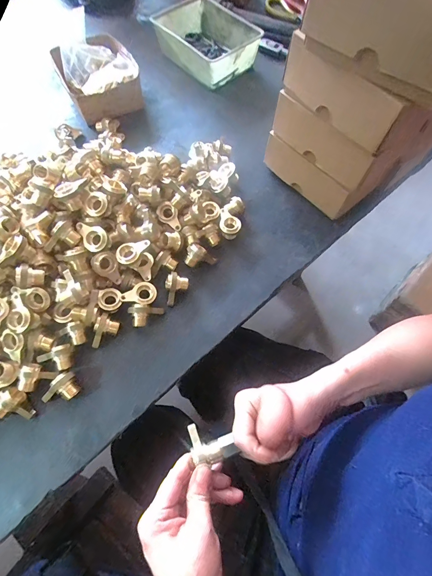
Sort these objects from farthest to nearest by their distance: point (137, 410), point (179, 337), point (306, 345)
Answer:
point (306, 345) > point (179, 337) > point (137, 410)

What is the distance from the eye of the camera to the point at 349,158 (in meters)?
0.39

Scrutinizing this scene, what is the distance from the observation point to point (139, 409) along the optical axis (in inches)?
14.63

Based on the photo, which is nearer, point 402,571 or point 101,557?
point 402,571

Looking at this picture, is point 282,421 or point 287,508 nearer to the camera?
point 282,421

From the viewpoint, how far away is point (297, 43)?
350mm

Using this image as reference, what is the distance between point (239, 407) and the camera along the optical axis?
1.034 feet

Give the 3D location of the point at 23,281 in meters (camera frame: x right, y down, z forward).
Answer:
(-0.227, -0.008, 0.361)

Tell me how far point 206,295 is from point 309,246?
7.05 inches

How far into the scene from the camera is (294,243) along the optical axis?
48.1 cm

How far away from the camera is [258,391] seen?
0.32 meters

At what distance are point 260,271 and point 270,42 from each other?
0.53 m

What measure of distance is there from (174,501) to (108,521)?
0.59 meters

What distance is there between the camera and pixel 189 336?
41.4 cm

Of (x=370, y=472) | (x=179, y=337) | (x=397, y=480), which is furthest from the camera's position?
(x=179, y=337)

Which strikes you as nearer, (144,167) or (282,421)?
(282,421)

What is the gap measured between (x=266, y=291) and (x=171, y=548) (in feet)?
1.02

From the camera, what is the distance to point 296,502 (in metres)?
0.38

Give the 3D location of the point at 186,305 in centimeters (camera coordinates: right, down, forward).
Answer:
(-4.1, 2.5, 43.5)

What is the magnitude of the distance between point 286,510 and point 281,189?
18.57 inches

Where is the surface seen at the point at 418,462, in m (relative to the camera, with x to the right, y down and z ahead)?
(0.148, 0.128, 0.223)

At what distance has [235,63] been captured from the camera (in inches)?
24.05

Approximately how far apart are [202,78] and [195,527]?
2.500 ft
